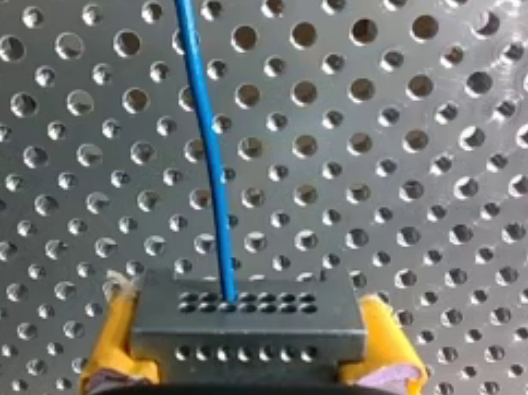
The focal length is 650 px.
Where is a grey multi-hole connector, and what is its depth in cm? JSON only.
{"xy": [278, 337], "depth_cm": 12.4}
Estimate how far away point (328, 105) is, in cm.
23.4
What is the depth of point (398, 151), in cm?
24.2
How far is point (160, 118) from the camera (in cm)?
23.7
